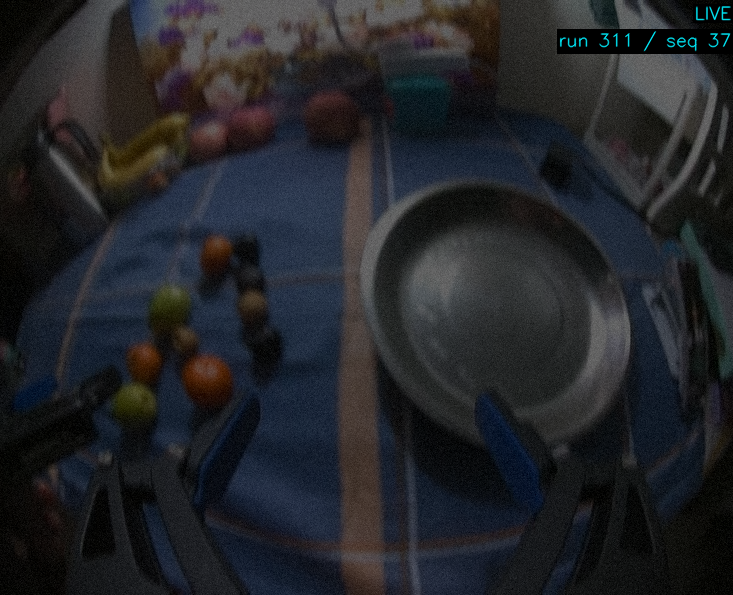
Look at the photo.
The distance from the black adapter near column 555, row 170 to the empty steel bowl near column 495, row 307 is 9 in.
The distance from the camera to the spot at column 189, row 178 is 13 in.
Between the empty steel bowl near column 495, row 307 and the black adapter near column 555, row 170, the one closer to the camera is the empty steel bowl.
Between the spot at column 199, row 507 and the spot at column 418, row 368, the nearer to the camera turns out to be the spot at column 199, row 507.
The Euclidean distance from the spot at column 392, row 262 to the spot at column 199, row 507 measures 8 in.
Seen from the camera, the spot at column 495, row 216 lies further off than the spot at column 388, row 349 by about 3 in.
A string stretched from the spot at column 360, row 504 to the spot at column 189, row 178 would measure 19 in.
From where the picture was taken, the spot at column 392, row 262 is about 9 in away.
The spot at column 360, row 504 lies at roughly 6 in from the camera.
